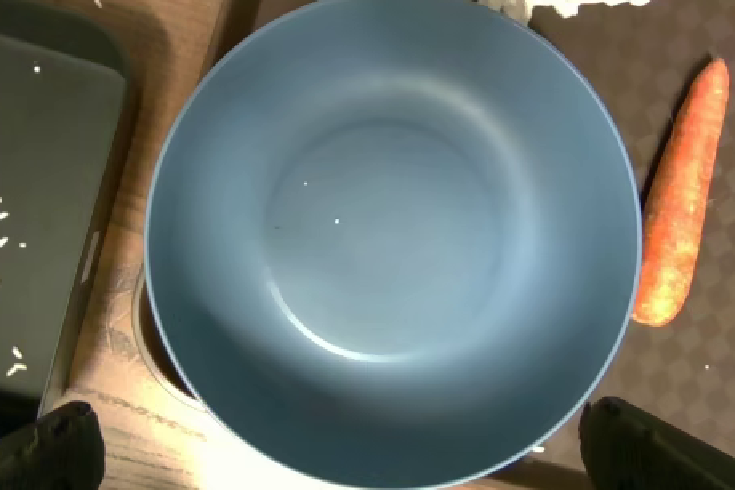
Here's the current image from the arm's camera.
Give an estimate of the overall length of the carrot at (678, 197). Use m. 0.127
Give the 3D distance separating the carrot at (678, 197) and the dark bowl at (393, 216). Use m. 0.135
